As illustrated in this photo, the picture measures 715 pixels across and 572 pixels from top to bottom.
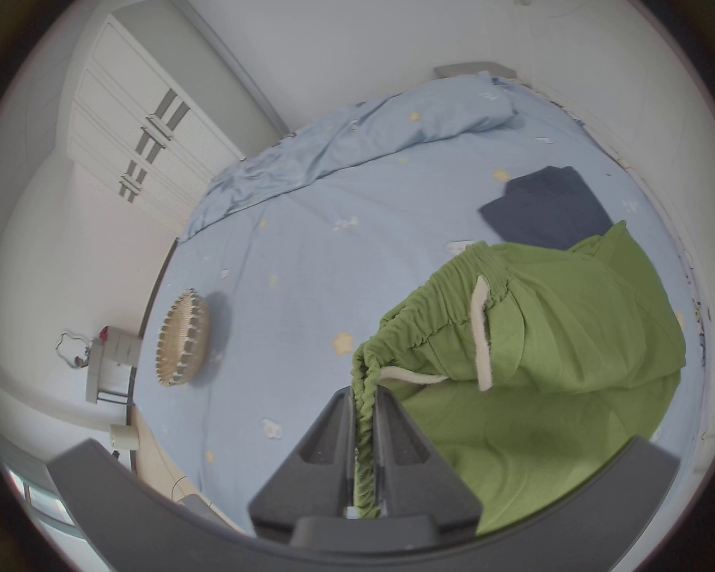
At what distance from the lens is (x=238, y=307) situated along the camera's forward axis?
43.0cm

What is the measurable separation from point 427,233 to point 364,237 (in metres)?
0.116

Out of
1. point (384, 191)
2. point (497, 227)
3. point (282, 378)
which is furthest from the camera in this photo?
point (384, 191)

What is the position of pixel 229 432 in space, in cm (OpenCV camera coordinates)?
(-26.0, 29.8, 30.0)

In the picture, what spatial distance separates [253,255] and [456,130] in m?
0.621

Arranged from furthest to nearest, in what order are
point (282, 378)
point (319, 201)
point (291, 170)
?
point (291, 170), point (319, 201), point (282, 378)

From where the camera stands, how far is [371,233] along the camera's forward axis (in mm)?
363

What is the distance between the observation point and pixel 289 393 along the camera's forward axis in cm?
29.2

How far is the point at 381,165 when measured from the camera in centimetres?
44.7

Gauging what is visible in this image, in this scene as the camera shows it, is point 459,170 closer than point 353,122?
Yes

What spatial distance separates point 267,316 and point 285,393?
15.8cm

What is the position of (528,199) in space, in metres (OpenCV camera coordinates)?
(0.287, -0.145, 0.249)

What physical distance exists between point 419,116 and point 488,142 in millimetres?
186

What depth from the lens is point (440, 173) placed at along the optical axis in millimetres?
363

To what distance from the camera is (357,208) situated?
0.408 m

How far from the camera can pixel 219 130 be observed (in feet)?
2.624

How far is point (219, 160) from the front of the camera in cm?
98.5

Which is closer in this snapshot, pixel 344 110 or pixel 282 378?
pixel 282 378

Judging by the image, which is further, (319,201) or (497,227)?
(319,201)

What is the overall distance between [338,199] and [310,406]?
1.404ft

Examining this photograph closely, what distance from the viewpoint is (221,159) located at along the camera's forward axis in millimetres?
980

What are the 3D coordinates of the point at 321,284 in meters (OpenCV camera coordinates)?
(-0.066, -0.003, 0.358)

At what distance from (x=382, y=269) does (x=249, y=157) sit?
49.46 inches
